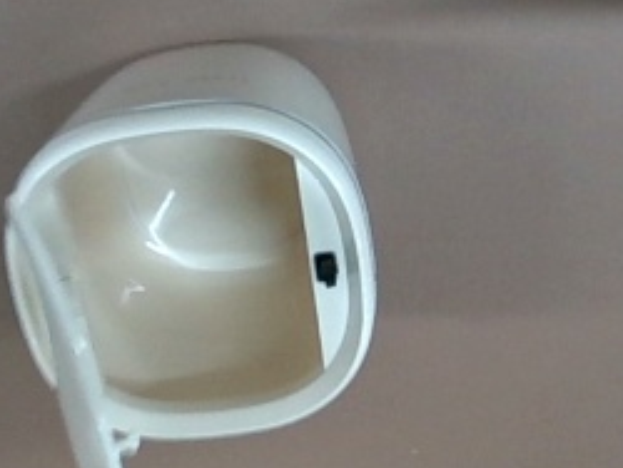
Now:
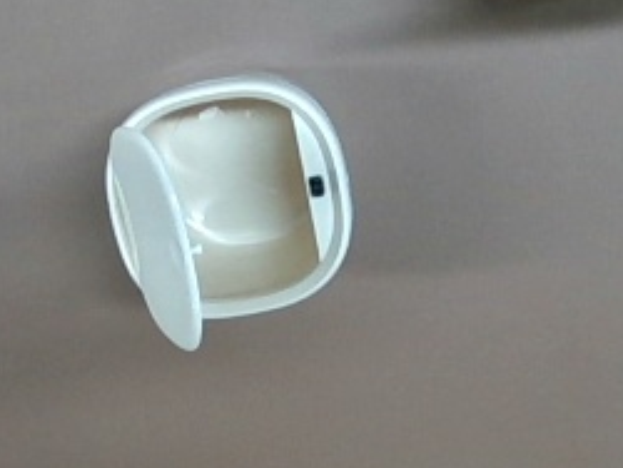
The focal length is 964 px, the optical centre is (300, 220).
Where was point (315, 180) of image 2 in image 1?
[324, 257]
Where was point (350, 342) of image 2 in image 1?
[349, 392]
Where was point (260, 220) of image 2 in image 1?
[238, 241]
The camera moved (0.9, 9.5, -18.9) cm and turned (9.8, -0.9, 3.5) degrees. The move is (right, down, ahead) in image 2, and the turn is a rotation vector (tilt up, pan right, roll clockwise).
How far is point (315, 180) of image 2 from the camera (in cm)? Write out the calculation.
In image 1: (324, 257)
Lens distortion: small
Without the rotation = (324, 257) rotated by (-9.8, 0.9, -3.5) degrees = (347, 423)
Parallax in y = 423 - 180 = 243 px
Pixels from centre = 423 - 220 = 203 px
Depth = (focal length × move down - pixels from centre × move ahead) / parallax = (964 × 9.5 - 203 × (-18.9)) / 243 = (9158 - (-3836.7)) / 243 = 12994.7 / 243 = 53.5 cm
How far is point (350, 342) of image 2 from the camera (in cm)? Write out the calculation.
In image 1: (349, 392)
Lens distortion: small
Without the rotation = (349, 392) rotated by (-9.8, 0.9, -3.5) degrees = (383, 565)
Parallax in y = 565 - 342 = 223 px
Pixels from centre = 565 - 220 = 345 px
Depth = (focal length × move down - pixels from centre × move ahead) / parallax = (964 × 9.5 - 345 × (-18.9)) / 223 = (9158 - (-6520.5)) / 223 = 15678.5 / 223 = 70.3 cm
